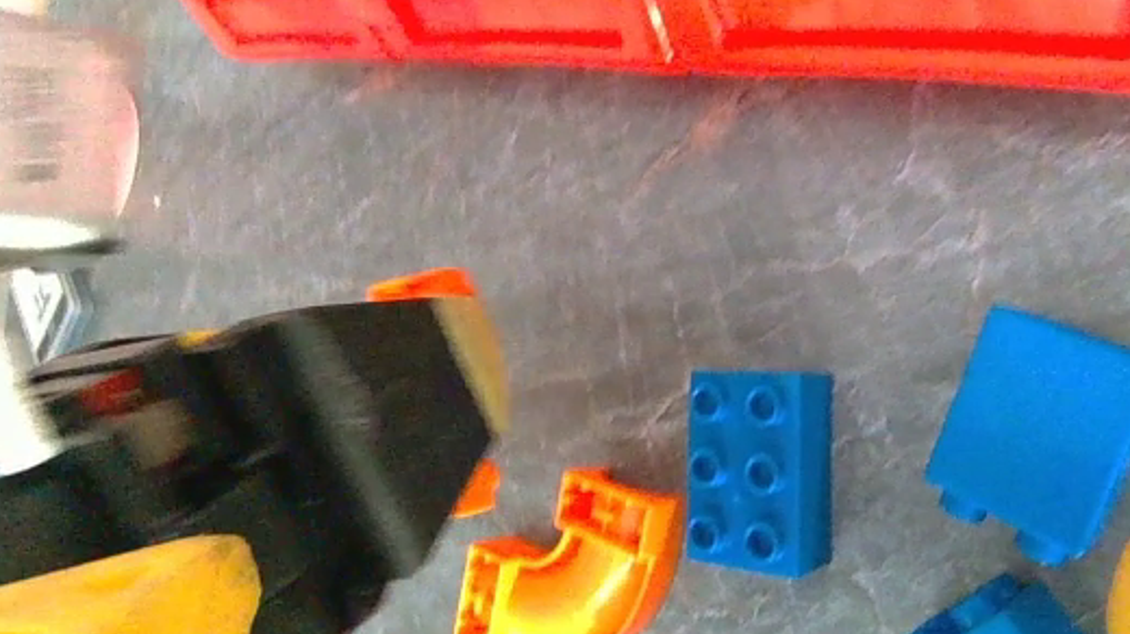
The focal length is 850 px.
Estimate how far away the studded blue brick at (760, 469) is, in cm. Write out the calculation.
Physical size ≈ 4.7 cm
Edges: (758, 571), (762, 371)
Size in the image = √((762 - 758)² + (571 - 371)²) = 200 px
Distance = focal length · physical size / size in the image = 850 · 4.7 / 200 = 20.0 cm
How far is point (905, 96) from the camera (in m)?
0.22
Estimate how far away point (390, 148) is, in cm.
33.5
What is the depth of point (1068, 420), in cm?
15.7
